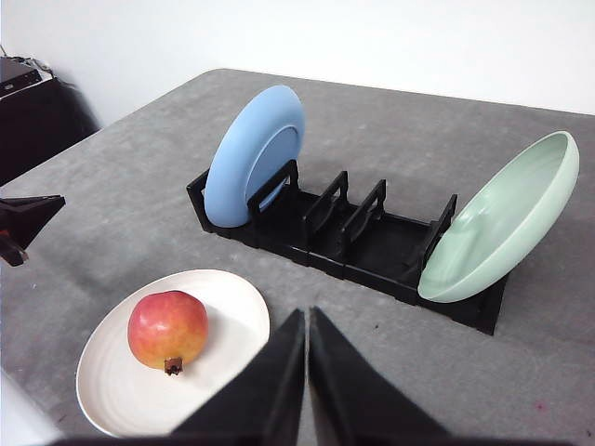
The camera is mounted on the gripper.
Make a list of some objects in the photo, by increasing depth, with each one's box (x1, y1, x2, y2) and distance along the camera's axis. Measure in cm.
1. white plate: [76, 269, 270, 436]; 42.2 cm
2. light green plate: [418, 131, 579, 303]; 44.1 cm
3. blue plate: [205, 85, 305, 228]; 48.0 cm
4. black dish rack: [187, 160, 508, 334]; 53.0 cm

